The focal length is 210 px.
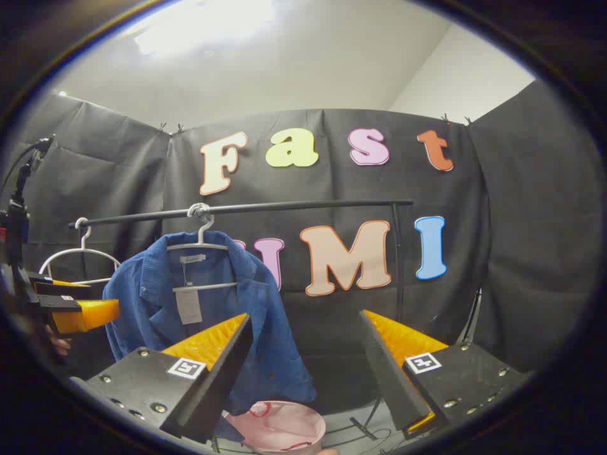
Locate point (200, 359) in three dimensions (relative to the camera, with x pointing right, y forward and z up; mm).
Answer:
(-51, 70, -74)

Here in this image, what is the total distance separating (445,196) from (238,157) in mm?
980

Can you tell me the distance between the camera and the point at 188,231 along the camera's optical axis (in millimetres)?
834

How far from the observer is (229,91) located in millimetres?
1278

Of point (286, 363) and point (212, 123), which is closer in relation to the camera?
point (286, 363)

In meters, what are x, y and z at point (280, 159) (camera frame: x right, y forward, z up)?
(-0.101, 0.846, 0.340)

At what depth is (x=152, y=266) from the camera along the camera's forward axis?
0.263m

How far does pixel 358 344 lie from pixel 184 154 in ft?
4.443

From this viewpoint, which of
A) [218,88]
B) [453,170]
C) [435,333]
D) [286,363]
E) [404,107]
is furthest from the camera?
[404,107]

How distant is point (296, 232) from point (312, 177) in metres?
0.272

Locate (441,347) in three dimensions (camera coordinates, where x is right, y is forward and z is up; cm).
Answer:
(7.4, 7.1, -7.2)

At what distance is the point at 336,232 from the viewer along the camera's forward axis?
76.5 cm

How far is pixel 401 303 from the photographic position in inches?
18.26

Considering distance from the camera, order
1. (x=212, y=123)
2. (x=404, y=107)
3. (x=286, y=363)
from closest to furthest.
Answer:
(x=286, y=363) → (x=212, y=123) → (x=404, y=107)

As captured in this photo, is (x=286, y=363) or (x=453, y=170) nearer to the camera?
(x=286, y=363)

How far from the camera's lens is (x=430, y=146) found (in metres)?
0.808

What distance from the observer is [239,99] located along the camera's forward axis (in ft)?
4.511

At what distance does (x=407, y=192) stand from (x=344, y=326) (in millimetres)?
686

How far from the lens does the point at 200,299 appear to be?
337 mm

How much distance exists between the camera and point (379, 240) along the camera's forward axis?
0.742 meters

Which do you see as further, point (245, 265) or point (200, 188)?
point (200, 188)

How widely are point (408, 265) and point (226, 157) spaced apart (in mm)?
967

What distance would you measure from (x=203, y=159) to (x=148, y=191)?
0.336 metres
